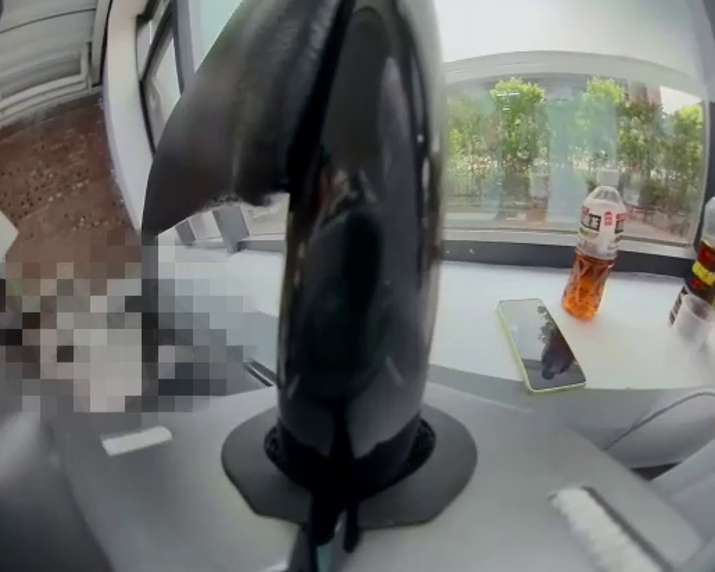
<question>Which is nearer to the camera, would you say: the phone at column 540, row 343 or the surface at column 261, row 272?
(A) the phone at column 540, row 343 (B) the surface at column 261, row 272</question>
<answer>A</answer>
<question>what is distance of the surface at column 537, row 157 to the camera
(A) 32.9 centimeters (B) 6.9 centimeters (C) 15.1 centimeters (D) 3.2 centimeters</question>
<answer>A</answer>
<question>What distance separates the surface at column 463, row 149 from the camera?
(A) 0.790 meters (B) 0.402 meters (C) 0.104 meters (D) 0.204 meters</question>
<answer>B</answer>
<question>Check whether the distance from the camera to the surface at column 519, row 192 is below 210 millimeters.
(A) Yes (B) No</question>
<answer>B</answer>
